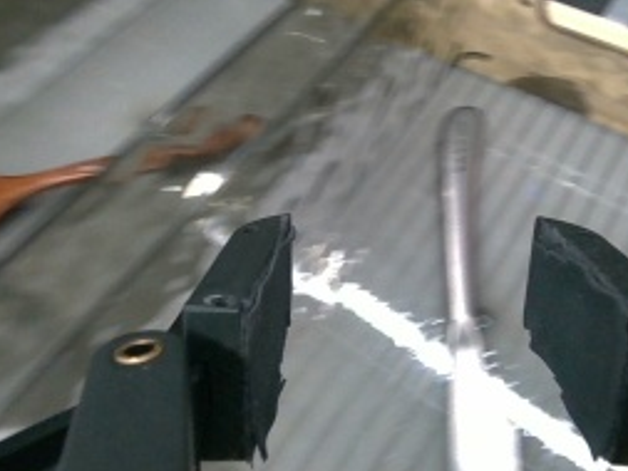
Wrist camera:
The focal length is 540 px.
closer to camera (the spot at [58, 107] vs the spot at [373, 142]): the spot at [373, 142]
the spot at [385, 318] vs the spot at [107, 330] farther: the spot at [385, 318]
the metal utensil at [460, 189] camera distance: 0.224 m
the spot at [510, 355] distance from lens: 0.192 m
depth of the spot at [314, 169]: 0.202 m
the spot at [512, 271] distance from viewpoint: 0.209 m
